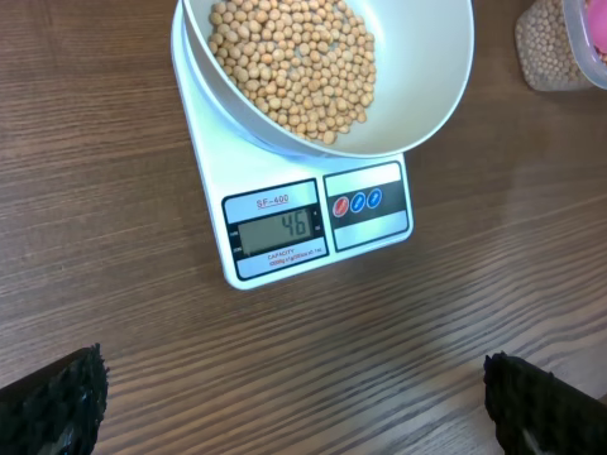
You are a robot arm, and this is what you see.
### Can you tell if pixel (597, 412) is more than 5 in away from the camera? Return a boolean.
false

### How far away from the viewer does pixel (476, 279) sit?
about 14.1 in

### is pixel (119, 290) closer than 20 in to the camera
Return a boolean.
true

